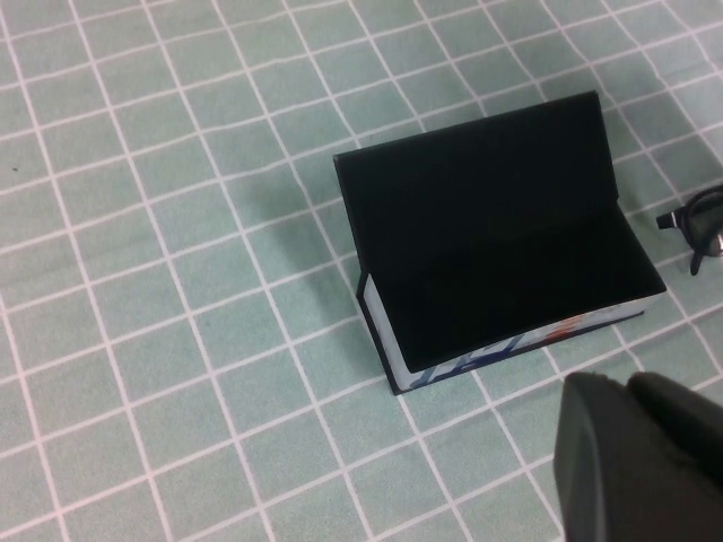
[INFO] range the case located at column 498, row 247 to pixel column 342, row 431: 0.137 m
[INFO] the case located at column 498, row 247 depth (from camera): 0.387 m
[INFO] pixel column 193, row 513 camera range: 0.363 m
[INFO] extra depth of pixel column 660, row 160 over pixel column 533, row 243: 0.091 m
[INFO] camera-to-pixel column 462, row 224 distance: 0.387 m
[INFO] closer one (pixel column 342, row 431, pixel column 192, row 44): pixel column 342, row 431
